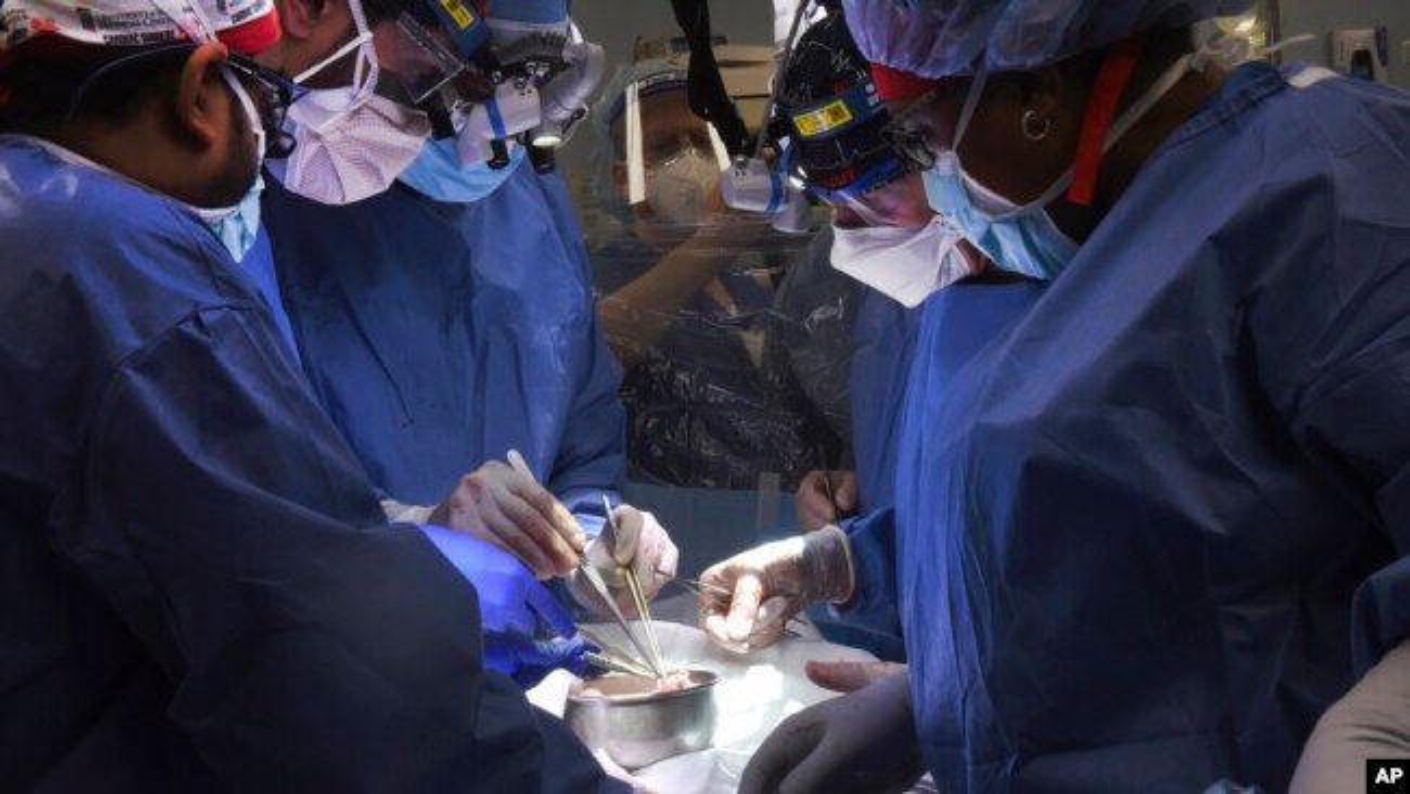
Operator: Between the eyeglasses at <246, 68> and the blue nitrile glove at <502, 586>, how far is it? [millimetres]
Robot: 550 millimetres
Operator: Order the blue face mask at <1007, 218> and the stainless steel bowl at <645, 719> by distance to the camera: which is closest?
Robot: the blue face mask
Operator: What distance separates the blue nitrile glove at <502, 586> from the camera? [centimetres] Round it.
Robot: 174 centimetres
